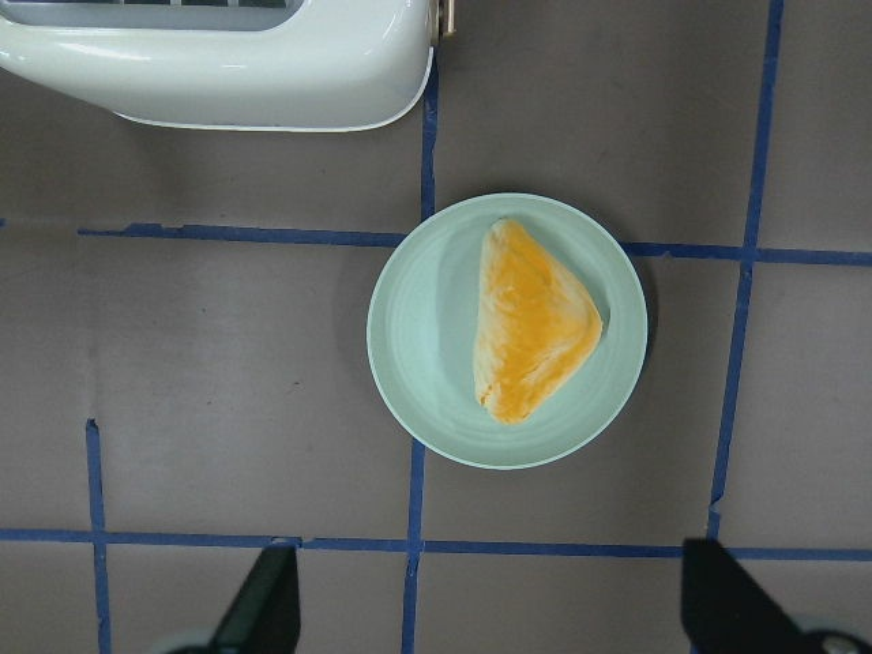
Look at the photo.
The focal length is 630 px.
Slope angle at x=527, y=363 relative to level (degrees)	19 deg
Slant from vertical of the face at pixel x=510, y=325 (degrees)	76 deg
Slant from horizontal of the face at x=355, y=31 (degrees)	12 deg
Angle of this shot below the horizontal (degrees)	80 deg
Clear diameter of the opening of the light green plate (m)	0.189 metres
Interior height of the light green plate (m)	0.019 metres
